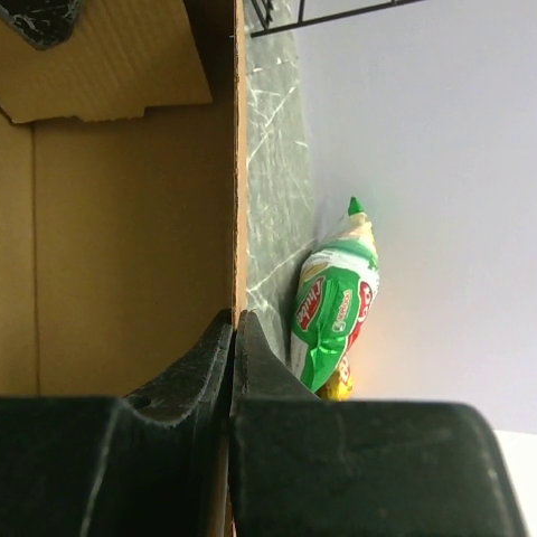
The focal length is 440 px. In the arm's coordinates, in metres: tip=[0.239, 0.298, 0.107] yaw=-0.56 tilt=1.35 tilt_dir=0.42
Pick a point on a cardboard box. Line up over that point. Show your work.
Cardboard box: pixel (65, 254)
Where the gripper would land: (45, 315)
Offset right in the image ≈ 0.004 m
Offset up in the image ≈ 0.026 m
Image right, in the arm's axes = (cos(yaw), sin(yaw)) = (cos(-0.56), sin(-0.56)) = (0.847, -0.531)
Image up, in the arm's axes = (-sin(yaw), cos(yaw)) = (0.531, 0.847)
Move = offset right * image right + offset up * image up = 0.004 * (0.847, -0.531) + 0.026 * (0.531, 0.847) = (0.017, 0.020) m
Goal = tip + move = (0.239, 0.298) + (0.017, 0.020) = (0.256, 0.318) m
Length of the move = sqrt(0.017^2 + 0.020^2) = 0.026 m
Lined up before the move (within 0.02 m)? 0.026 >= 0.02, so no
